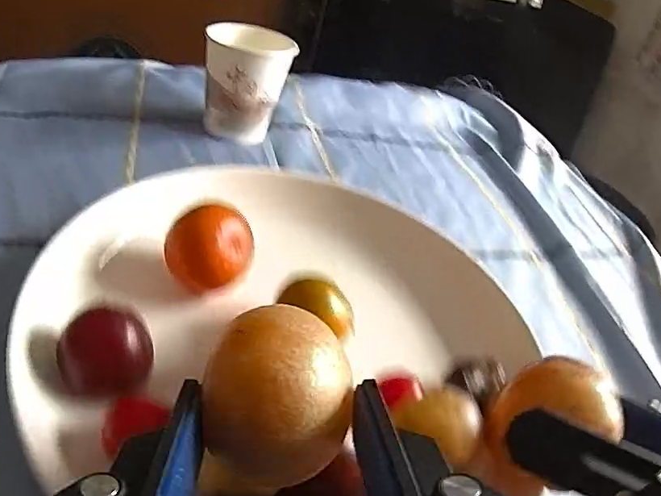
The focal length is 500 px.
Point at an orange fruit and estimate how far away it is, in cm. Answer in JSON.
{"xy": [211, 241], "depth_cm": 23.0}
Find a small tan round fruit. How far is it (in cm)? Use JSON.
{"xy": [278, 376], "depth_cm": 11.0}
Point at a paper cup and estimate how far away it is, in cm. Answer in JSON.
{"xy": [247, 59], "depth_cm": 34.1}
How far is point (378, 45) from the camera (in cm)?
110.6
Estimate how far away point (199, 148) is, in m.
0.377
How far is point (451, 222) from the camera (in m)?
0.378
